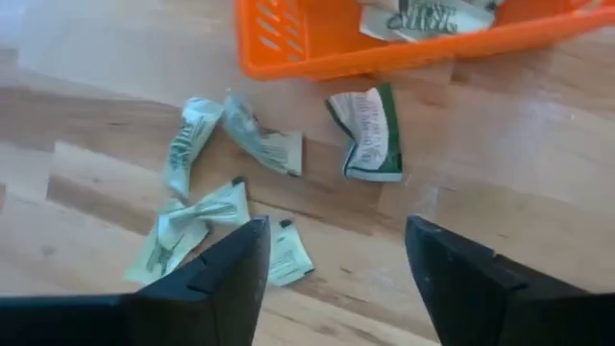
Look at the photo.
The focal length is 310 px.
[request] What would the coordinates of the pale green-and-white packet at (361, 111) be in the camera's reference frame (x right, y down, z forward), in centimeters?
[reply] (2.7, -3.4, 16.6)
